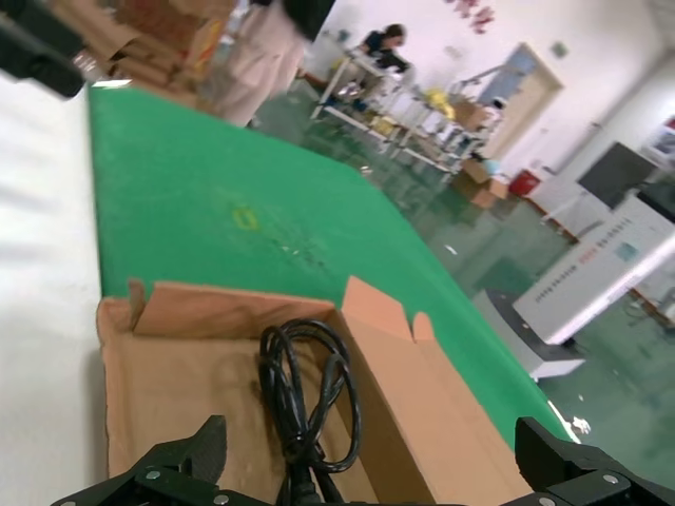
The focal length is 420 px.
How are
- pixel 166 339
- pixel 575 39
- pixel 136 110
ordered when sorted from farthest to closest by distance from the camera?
pixel 575 39 → pixel 136 110 → pixel 166 339

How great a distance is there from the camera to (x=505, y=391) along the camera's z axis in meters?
0.57

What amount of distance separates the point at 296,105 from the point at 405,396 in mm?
4269

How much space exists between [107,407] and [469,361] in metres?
0.48

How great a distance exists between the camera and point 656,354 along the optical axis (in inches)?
176.11

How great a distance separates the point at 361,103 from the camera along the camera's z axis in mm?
4610

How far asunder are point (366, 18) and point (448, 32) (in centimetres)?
109.0

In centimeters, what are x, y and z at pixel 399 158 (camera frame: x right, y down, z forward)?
(70.9, -115.8, 493.8)

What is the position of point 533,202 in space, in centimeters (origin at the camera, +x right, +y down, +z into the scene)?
(315.0, -85.8, 670.2)

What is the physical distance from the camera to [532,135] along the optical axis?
244.98 inches

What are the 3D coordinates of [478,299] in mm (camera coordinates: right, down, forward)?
(770, 247, 2295)

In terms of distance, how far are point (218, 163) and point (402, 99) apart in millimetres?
4423

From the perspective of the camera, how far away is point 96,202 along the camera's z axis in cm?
41.3

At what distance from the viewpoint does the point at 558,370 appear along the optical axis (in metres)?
2.24

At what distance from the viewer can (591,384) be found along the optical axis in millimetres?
2965

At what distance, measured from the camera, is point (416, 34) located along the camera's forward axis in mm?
4910

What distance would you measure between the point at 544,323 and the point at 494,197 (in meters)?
3.48

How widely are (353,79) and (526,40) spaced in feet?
8.38

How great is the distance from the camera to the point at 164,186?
494 millimetres

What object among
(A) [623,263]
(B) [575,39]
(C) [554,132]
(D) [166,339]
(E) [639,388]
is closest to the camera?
(D) [166,339]

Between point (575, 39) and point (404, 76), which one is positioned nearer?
point (404, 76)

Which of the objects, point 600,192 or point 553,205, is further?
point 553,205

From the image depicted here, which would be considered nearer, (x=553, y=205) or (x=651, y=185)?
(x=651, y=185)
